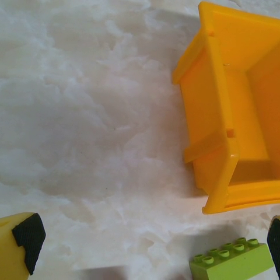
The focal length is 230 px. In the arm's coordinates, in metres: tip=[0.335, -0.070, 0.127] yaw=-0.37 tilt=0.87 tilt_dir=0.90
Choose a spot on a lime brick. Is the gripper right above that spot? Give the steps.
Lime brick: pixel (233, 260)
Spot straight below the gripper: (109, 227)
Error right in the picture ~ 0.096 m
Error up in the picture ~ -0.025 m
Picture right, in the arm's axes = (cos(yaw), sin(yaw)) = (cos(-0.37), sin(-0.37)) = (0.932, -0.362)
Picture up, in the arm's axes = (-sin(yaw), cos(yaw)) = (0.362, 0.932)
Move = error right * picture right + error up * picture up = 0.096 * (0.932, -0.362) + (-0.025) * (0.362, 0.932) = (0.080, -0.058) m
Target = tip + move = (0.335, -0.070) + (0.080, -0.058) = (0.415, -0.128) m
Length of the move = sqrt(0.080**2 + (-0.058)**2) = 0.099 m
Lined up (within 0.02 m)? 0.099 >= 0.02, so no
